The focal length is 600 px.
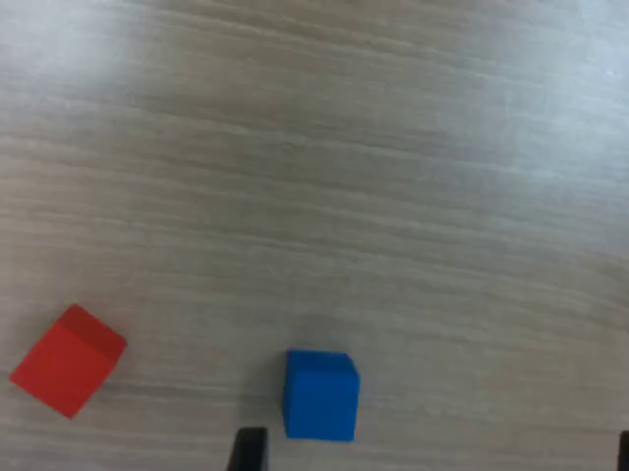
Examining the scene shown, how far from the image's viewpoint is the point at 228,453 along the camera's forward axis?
244 mm

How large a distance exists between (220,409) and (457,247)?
0.381 ft

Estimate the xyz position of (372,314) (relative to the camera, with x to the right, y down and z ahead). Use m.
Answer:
(0.024, 0.032, 0.245)

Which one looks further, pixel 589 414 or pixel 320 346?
pixel 589 414

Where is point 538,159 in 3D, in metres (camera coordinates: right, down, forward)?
(0.091, -0.032, 0.246)

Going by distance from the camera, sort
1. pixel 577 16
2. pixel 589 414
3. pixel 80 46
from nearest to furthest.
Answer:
pixel 80 46 → pixel 577 16 → pixel 589 414

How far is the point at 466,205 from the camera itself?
9.63 inches

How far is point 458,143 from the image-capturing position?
0.241 meters

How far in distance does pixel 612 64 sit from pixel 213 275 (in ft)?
0.595

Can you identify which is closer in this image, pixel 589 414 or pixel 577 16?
pixel 577 16

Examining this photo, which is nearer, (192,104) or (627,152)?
(192,104)

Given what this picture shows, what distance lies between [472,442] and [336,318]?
8.1 centimetres

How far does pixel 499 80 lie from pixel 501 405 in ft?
0.444

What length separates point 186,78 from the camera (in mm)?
224

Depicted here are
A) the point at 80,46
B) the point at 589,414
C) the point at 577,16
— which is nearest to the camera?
the point at 80,46

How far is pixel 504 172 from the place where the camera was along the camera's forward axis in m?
0.245

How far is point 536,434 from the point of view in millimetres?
262

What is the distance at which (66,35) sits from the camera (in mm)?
216

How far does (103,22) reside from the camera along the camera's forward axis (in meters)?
0.218

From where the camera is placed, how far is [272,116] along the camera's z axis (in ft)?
0.753

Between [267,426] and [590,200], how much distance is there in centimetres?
16.2

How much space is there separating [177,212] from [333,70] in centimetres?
8.1

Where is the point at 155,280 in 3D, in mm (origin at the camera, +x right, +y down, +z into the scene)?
(-61, 17, 232)
